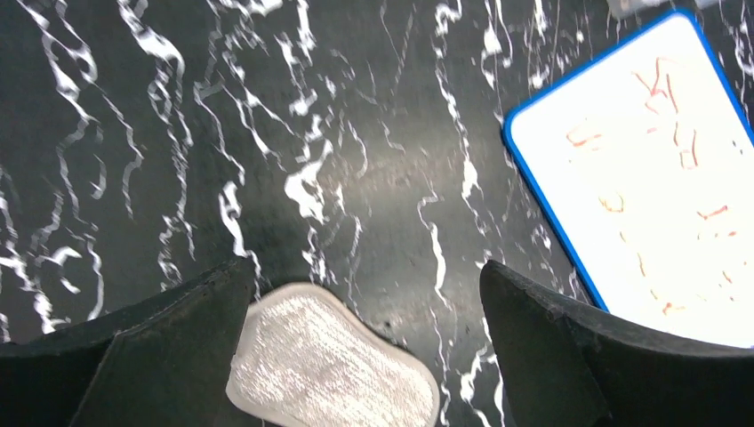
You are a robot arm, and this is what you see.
**The whiteboard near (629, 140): nearer than 180 millimeters to the end effector's fingertips?
A: No B: Yes**
A

